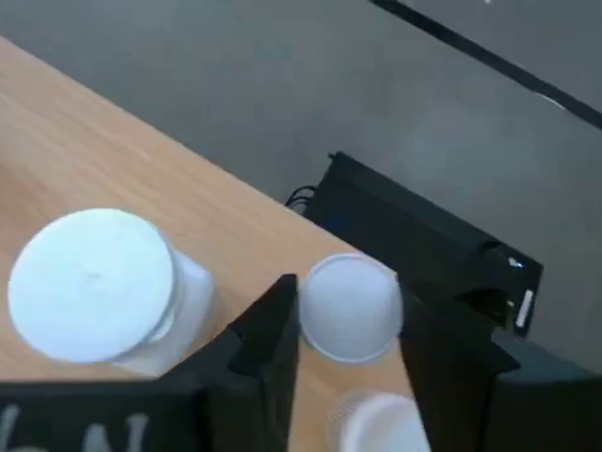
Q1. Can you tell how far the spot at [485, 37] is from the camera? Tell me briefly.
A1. About 1264 millimetres.

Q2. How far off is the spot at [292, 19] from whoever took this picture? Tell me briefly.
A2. 1154 millimetres or so.

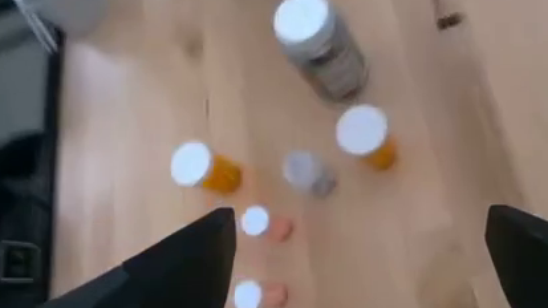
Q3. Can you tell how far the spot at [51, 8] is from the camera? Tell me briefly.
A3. About 623 millimetres.

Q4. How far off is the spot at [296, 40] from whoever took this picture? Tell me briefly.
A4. 352 millimetres or so.

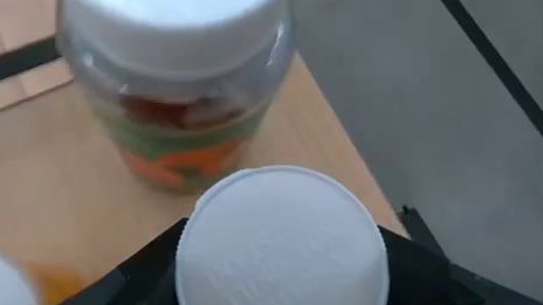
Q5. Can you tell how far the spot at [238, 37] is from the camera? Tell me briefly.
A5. About 78 millimetres.

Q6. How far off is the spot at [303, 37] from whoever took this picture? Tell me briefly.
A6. 1090 millimetres or so.

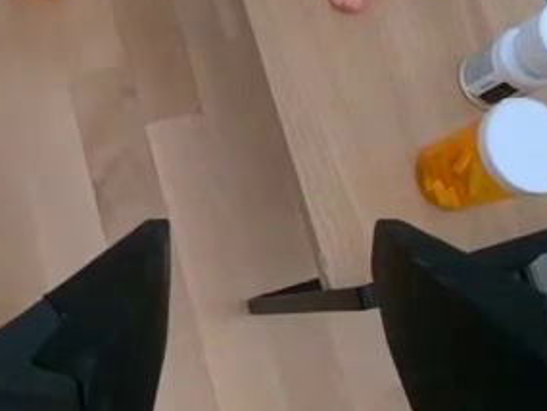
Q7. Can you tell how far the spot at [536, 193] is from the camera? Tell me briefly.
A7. About 282 millimetres.

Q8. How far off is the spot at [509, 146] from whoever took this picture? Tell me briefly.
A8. 286 millimetres or so.

